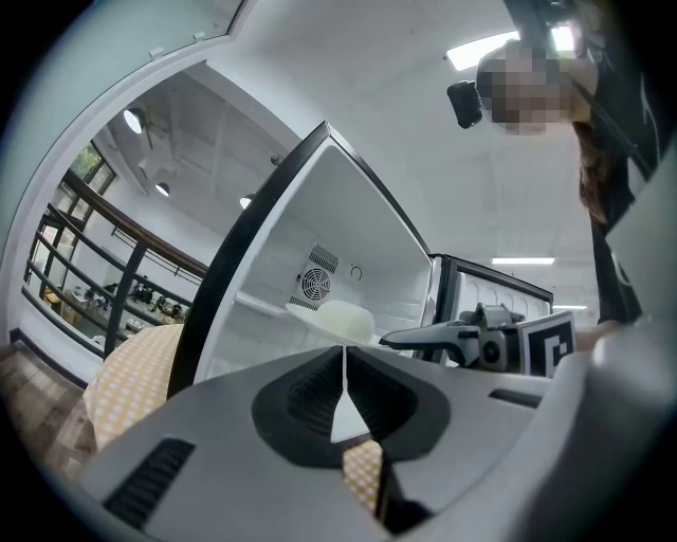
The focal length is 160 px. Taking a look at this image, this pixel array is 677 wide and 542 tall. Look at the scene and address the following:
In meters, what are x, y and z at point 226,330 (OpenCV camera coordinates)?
(-0.235, 0.125, 0.279)

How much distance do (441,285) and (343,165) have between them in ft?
1.11

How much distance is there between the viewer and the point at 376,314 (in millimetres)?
444

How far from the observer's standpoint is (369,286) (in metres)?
0.51

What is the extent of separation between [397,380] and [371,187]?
0.27 meters

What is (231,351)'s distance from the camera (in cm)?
28.1

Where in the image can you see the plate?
(316,310)

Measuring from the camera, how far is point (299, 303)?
15.07 inches

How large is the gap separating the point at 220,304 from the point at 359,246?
1.160ft

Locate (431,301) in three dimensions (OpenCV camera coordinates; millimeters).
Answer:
(228, 77, 367)

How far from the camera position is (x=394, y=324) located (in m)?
0.39

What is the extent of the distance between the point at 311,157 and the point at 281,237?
0.729ft

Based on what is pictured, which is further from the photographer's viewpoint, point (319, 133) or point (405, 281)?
point (405, 281)

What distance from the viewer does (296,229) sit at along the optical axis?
37.9 centimetres

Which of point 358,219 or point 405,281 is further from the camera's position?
point 405,281

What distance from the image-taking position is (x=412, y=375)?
6.6 cm

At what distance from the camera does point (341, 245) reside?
44.3cm

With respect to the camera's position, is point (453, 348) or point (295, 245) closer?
point (453, 348)
